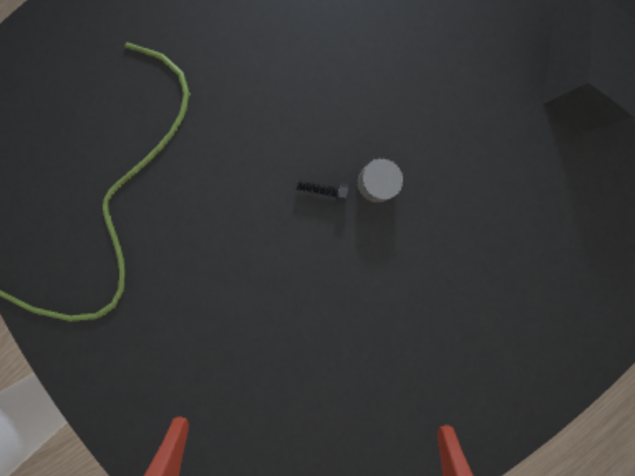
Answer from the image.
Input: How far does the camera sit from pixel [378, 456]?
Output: Approx. 0.286 m
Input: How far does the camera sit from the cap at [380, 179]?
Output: Approx. 0.267 m
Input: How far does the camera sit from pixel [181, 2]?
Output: Approx. 0.278 m
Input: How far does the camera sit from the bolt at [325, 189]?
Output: Approx. 0.276 m
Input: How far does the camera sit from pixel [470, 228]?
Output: Approx. 0.294 m
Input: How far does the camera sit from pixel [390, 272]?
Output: Approx. 0.288 m
